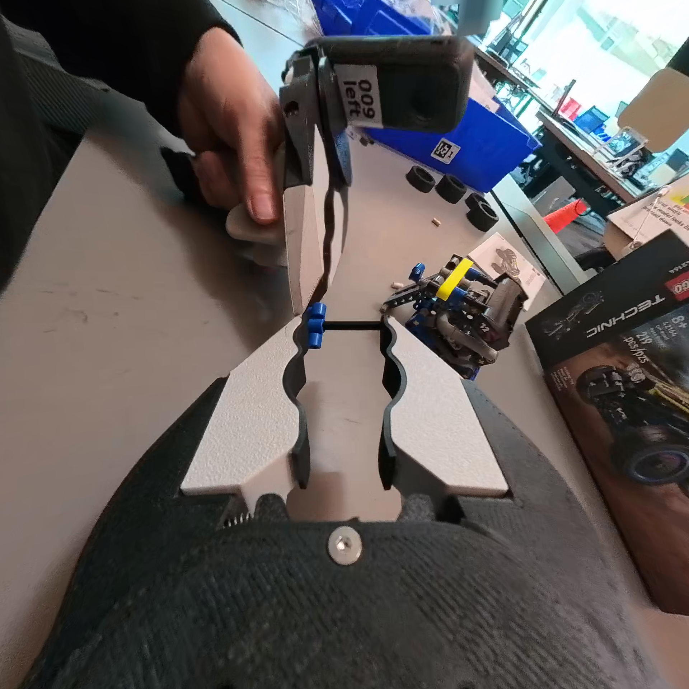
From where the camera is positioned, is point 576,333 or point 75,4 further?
point 576,333

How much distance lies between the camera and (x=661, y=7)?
3673 millimetres

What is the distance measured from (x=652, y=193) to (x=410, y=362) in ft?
1.62

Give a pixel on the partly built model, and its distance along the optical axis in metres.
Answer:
(458, 317), 0.218 metres

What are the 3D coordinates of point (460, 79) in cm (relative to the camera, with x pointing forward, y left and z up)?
(16.3, -6.5, 15.0)

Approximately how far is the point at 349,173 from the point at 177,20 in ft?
0.41

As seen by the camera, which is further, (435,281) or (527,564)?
(435,281)

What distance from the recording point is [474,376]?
0.23 meters

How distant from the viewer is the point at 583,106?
4.38 m

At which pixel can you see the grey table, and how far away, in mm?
(112,317), 152 mm

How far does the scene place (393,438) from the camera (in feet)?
0.24

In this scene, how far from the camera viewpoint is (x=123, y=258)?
6.75 inches

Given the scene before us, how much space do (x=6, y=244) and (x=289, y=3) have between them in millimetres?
827

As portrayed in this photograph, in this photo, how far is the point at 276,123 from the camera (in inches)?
6.56

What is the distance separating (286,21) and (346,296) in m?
0.71

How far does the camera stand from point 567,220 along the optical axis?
2.90 m

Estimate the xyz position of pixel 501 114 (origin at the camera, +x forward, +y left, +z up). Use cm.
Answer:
(56.3, -30.6, 44.7)

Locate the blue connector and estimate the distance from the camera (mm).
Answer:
(315, 325), 148 mm

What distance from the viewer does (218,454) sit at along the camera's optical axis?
6.9 centimetres

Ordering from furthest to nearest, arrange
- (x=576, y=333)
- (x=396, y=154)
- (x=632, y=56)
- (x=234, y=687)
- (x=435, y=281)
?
(x=632, y=56) > (x=396, y=154) > (x=576, y=333) > (x=435, y=281) > (x=234, y=687)

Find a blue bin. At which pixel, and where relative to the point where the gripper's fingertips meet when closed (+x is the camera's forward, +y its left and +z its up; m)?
[466,149], offset (0.327, -0.202, 0.309)
